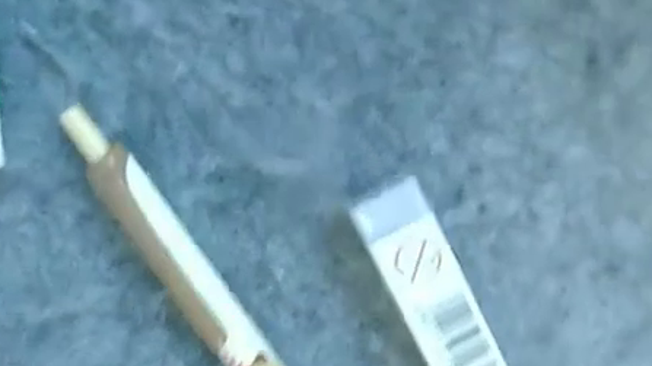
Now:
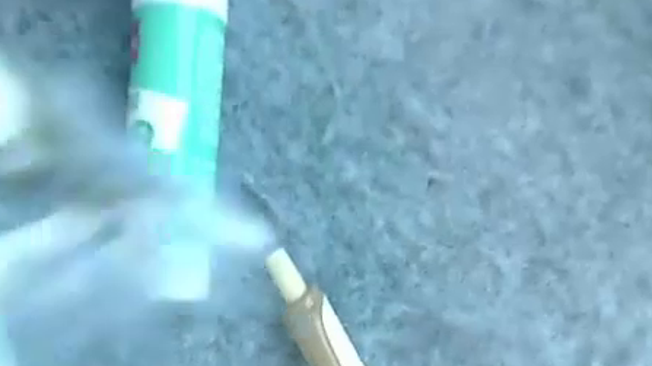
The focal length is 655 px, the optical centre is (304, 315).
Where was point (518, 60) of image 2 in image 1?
out of view
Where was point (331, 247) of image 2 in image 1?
[134, 98]
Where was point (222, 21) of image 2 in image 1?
out of view
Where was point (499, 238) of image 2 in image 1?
[317, 78]
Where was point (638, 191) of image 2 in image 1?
[468, 6]
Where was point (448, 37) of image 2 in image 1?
out of view
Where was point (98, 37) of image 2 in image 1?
out of view
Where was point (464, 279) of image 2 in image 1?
[282, 125]
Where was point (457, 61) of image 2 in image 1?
out of view
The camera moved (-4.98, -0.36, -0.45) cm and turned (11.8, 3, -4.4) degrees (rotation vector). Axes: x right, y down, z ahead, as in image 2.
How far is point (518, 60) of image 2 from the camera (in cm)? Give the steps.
Match in image 1: out of view, so can't triangulate
Depth ≈ 15.9 cm
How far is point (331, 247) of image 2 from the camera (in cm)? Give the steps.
Match in image 1: (134, 98)
Lens distortion: small
Without the rotation = (134, 98) rotated by (-11.8, -3, 4.4) degrees = (117, 225)
Parallax in x = 117 − 331 = -214 px
Pixels from centre = 117 − 304 = -187 px
Depth = (focal length × move right − pixels from centre × move ahead) ÷ parallax = (655 × (-4.98) − (-187) × (-0.45)) ÷ (-214) = (-3261.9 − 84.15) ÷ (-214) = -3346.05 ÷ (-214) = 15.6 cm
